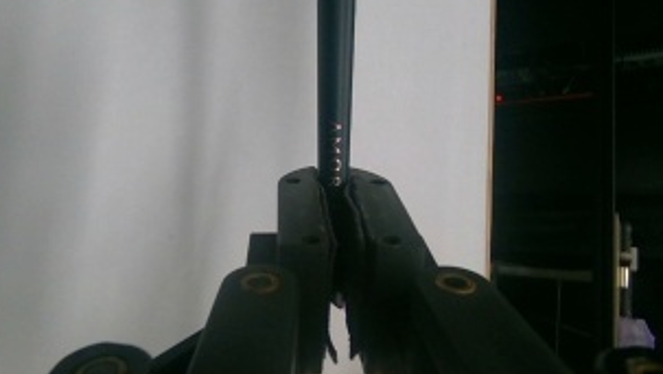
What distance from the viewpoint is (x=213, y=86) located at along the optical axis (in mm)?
158

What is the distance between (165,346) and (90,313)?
1.11 inches

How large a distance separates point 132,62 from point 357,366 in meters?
0.173

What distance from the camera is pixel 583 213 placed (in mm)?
1605

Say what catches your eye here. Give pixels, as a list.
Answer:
- handle (333,49)

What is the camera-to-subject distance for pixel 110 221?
0.124 m

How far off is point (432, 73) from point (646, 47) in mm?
1781

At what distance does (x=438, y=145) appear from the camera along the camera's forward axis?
339 millimetres

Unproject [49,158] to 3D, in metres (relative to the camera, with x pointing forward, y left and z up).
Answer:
(0.111, 0.069, 0.007)

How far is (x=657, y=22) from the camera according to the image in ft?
4.346

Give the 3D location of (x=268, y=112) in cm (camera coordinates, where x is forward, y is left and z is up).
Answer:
(18.2, 2.5, 2.8)

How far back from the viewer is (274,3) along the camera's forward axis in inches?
7.32

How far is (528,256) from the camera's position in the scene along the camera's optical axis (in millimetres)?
1586

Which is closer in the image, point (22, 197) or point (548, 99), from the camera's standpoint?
point (22, 197)

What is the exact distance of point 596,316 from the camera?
1.019 m

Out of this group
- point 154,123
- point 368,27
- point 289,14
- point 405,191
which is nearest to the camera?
point 154,123

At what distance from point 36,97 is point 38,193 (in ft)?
0.076

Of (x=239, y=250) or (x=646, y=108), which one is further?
(x=646, y=108)
